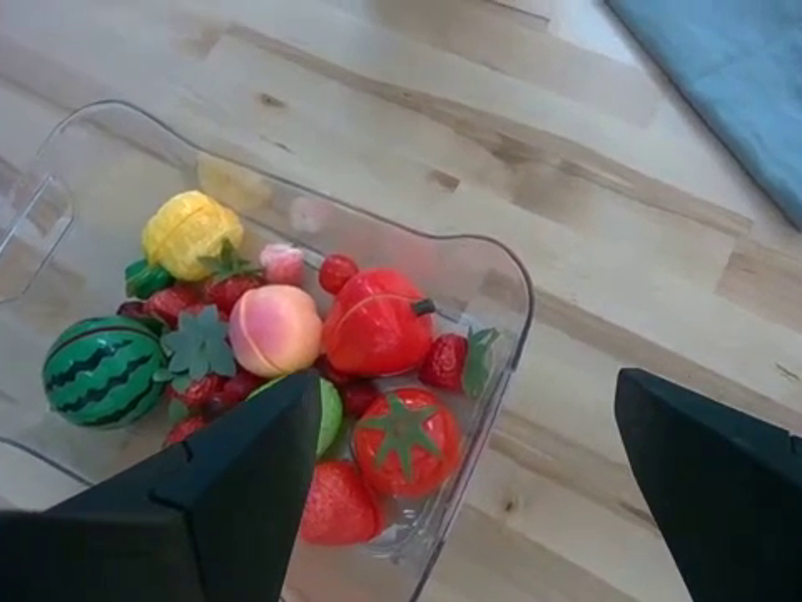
With scissors working down from the picture's top, which of the striped melon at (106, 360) or the yellow fruit at (194, 223) do they reach first?
the yellow fruit
In a left-right mirrored copy of this photo, which side shows the yellow fruit at (194, 223), right or left?
right
Reading the photo as a north-up map, which of the yellow fruit at (194, 223) or the striped melon would you reach first when walking in from its southern edge?
the striped melon
From the viewpoint of someone looking out from the camera, is the striped melon on their right or left?
left
The striped melon would end up on which side, right or left, if the picture were turned through 360°?
left
Which sits closer to the frame's left border: the tomato at (406, 433) or the yellow fruit at (194, 223)?
the yellow fruit
